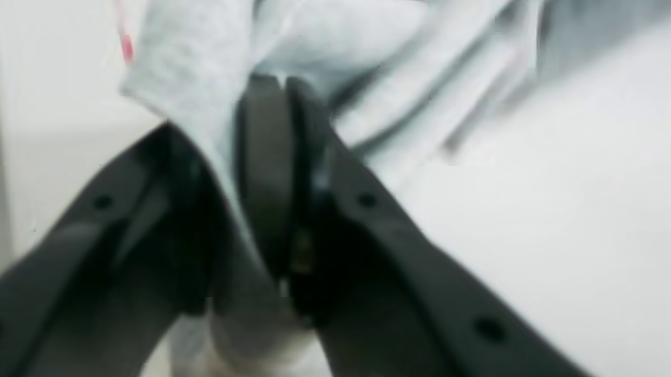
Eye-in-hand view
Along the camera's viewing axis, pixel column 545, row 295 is 29 centimetres out.
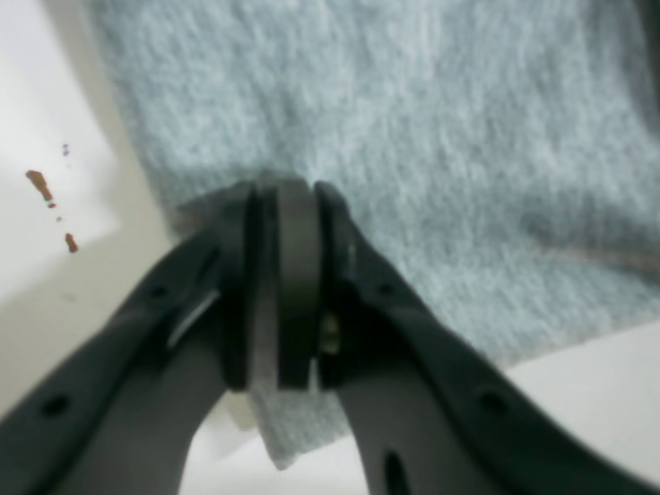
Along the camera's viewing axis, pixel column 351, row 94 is 13 centimetres out.
